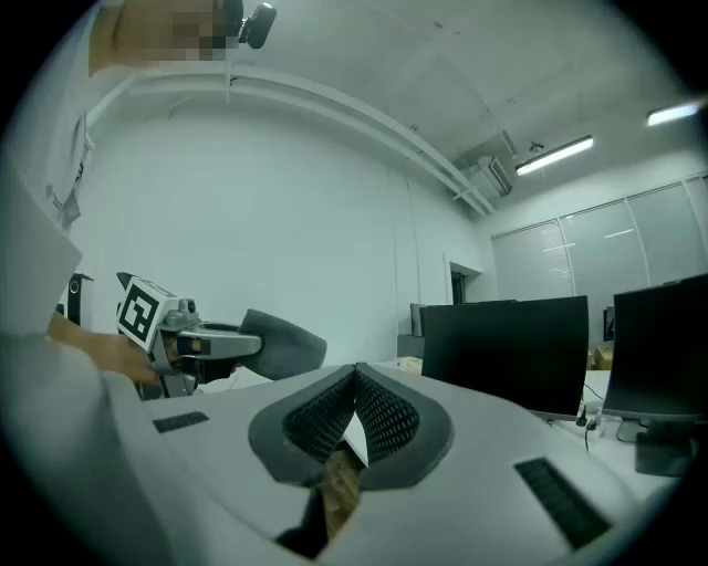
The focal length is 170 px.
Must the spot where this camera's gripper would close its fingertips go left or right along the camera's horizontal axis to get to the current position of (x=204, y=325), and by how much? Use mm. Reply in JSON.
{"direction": "left", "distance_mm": 217}

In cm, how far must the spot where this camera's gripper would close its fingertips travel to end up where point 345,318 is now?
115.9

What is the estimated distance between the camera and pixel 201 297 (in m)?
0.81

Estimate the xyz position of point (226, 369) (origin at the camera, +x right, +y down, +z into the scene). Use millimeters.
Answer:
(-196, 134, 201)

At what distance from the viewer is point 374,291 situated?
54.87 inches

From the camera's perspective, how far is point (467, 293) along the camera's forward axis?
8.973ft

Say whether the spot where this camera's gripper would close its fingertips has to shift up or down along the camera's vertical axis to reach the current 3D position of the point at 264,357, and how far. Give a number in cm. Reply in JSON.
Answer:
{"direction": "down", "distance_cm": 4.9}

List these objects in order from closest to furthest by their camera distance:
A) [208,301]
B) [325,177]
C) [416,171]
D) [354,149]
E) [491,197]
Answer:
[208,301] → [325,177] → [354,149] → [416,171] → [491,197]

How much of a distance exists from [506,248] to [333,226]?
2.82 metres

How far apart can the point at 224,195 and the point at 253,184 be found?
23.4 cm

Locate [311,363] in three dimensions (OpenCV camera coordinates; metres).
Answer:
(-0.063, 0.119, 0.227)

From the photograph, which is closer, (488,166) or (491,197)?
(488,166)

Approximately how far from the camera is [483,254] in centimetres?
251.0

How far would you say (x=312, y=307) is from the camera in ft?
3.73

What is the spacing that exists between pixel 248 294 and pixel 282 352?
0.93m

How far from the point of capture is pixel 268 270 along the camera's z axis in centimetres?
102.7

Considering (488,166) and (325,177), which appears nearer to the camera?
(325,177)

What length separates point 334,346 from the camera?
1.17 meters

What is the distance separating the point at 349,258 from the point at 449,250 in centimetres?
153.6

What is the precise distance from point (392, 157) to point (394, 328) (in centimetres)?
207.2

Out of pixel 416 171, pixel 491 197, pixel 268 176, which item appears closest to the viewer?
pixel 268 176

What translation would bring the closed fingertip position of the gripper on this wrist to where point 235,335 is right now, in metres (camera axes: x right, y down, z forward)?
(-0.143, 0.015, 0.072)

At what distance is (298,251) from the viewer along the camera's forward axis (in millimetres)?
1138

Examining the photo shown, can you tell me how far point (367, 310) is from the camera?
4.389ft

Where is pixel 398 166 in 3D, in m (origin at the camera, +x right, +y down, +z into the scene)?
(0.568, -1.487, 1.869)

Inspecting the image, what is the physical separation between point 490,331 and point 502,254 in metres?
2.79
